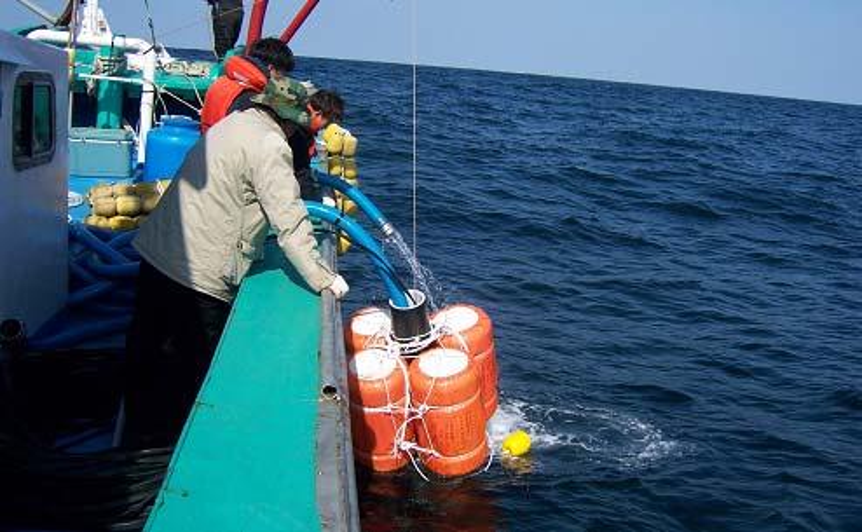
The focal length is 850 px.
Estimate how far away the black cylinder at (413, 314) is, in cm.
534.4
